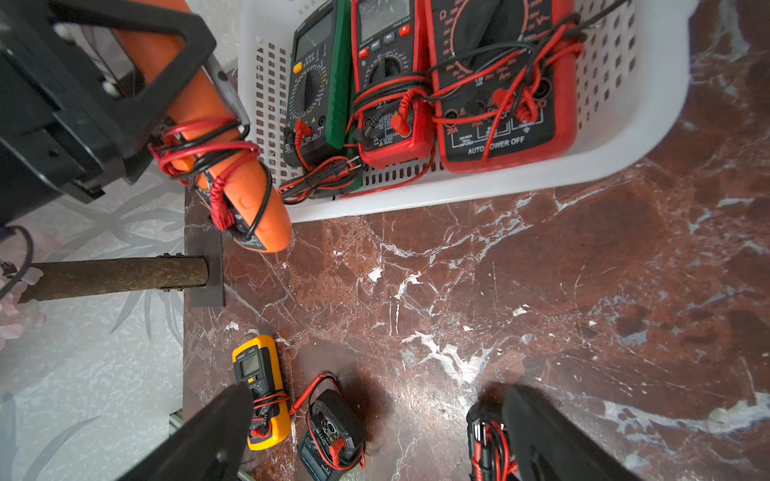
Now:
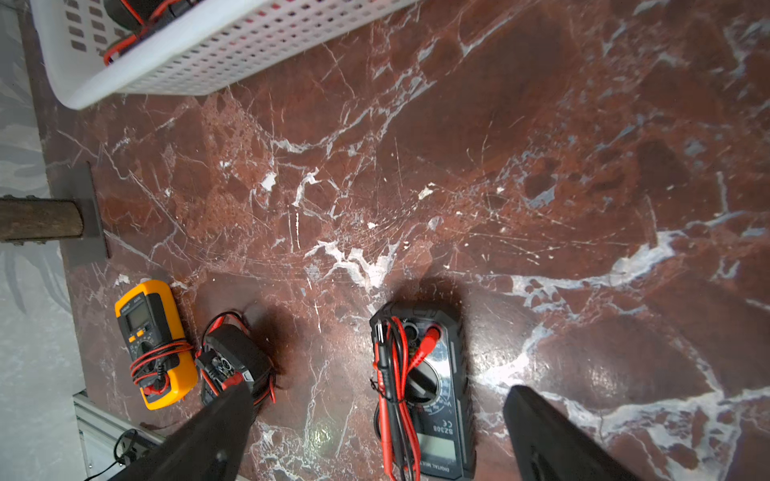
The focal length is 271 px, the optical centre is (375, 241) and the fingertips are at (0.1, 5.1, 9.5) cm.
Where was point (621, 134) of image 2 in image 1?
[712, 299]
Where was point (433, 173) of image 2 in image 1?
[527, 297]
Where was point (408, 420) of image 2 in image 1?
out of view
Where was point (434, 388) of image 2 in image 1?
out of view
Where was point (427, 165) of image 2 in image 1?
[522, 289]
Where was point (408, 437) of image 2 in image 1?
out of view
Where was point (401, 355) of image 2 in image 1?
[503, 460]
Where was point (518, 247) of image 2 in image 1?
[610, 376]
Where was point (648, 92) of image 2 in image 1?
[736, 270]
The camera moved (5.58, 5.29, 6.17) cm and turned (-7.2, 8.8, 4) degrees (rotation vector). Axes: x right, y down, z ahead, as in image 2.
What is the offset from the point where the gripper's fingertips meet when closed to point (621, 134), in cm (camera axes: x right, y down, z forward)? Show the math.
Same point in image 1: (712, 299)
Lens distortion: small, but non-square pixels can throw off triangulation
Depth ≈ 15.3 cm
Right of the camera ≈ 14.0 cm
Down from the camera ≈ -5.7 cm
From the fingertips = (right, down, depth) - fingertips = (14.0, -5.7, 15.3) - (0.1, 5.1, 9.5) = (13.9, -10.8, 5.8) cm
Is that point where the fingertips would close? no
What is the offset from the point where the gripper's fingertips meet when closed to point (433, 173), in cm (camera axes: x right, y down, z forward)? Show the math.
Same point in image 1: (527, 297)
Lens distortion: small, but non-square pixels can throw off triangulation
Depth ≈ 20.0 cm
Right of the camera ≈ 4.3 cm
Down from the camera ≈ -4.7 cm
From the fingertips = (right, down, depth) - fingertips = (4.3, -4.7, 20.0) - (0.1, 5.1, 9.5) = (4.2, -9.8, 10.5) cm
Is that point where the fingertips would close? no
